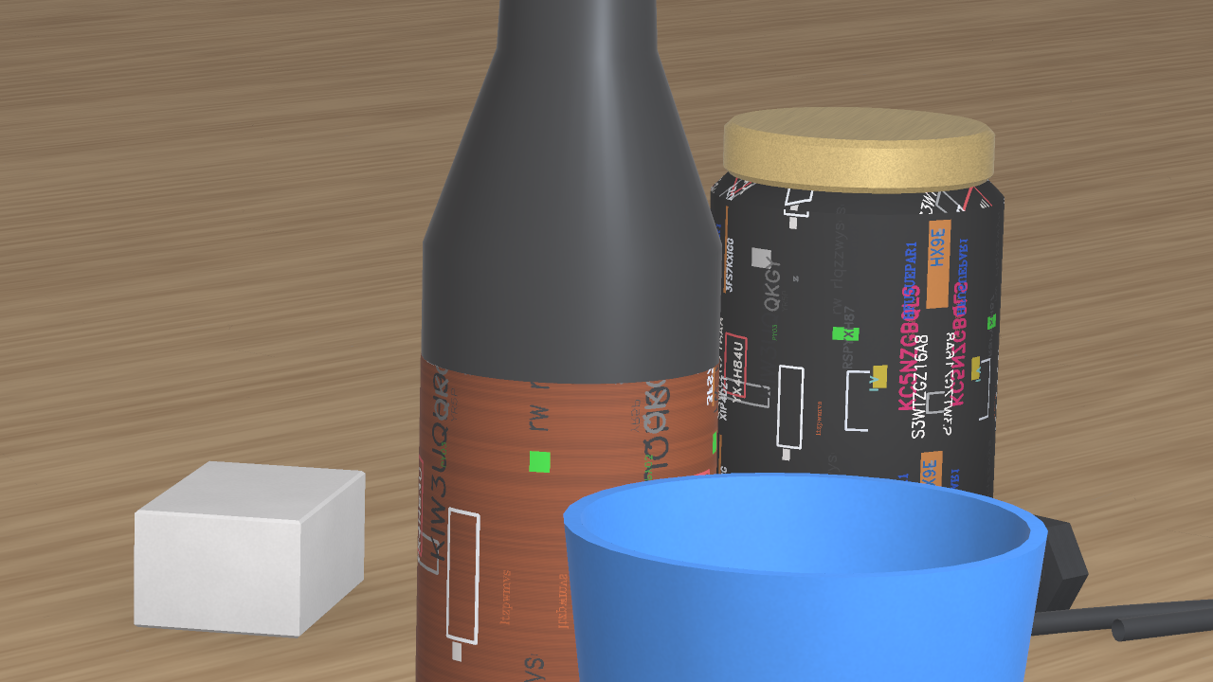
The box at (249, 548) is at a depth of 1.154 metres.
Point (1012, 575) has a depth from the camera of 0.777 metres.
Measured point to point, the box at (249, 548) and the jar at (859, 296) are 0.205 metres apart.
